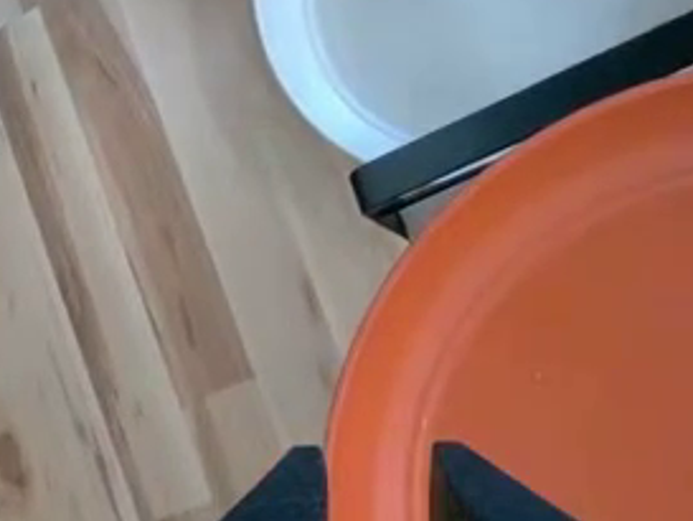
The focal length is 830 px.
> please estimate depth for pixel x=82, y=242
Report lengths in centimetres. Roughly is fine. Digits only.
43
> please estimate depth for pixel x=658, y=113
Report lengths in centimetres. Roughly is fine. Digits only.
19
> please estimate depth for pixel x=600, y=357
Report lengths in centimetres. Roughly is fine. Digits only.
21
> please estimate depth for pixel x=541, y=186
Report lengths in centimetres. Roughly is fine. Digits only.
20
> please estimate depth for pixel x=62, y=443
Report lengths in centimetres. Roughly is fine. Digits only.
43
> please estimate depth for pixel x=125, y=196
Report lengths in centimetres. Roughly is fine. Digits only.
43
